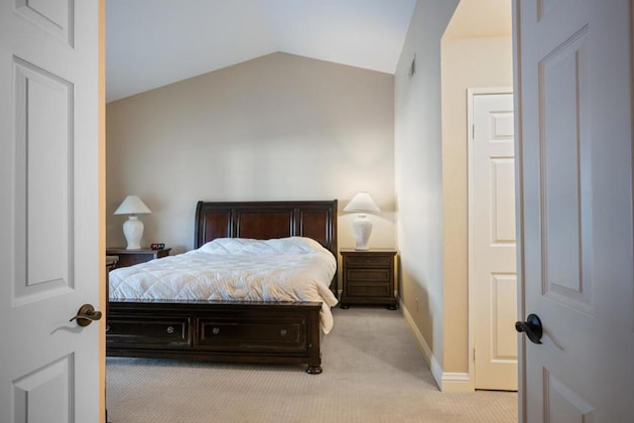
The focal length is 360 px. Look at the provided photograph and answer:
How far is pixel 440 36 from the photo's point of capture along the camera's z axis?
7.72 ft

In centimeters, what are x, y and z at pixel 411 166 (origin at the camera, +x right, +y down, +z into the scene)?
(93, -44, 357)

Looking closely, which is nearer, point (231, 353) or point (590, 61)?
point (590, 61)

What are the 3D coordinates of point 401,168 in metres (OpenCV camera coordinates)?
(1.00, -0.51, 4.29)

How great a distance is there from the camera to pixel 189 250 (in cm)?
517

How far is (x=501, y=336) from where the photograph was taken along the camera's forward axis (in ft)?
7.66

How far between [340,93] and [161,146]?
2682 mm

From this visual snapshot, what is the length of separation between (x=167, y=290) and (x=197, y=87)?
3476 millimetres

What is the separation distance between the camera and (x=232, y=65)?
17.0ft

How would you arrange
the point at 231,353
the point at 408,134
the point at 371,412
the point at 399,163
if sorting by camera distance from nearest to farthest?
the point at 371,412
the point at 231,353
the point at 408,134
the point at 399,163

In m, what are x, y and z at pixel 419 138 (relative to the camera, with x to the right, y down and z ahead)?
(0.88, -0.63, 3.12)

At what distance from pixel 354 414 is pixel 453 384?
2.34ft

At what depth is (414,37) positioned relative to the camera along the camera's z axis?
10.8 ft

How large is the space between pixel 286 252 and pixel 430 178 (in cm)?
208

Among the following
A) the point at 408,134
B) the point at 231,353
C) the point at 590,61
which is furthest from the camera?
the point at 408,134

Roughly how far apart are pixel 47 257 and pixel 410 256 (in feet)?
10.7

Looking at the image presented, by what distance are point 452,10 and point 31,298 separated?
2.37 m

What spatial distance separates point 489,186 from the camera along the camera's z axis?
235cm

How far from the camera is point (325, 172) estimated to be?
5008 mm

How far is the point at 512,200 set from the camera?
235 centimetres

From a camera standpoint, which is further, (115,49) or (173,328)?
(115,49)

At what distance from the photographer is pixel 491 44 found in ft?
7.66

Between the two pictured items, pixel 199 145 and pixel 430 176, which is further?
pixel 199 145
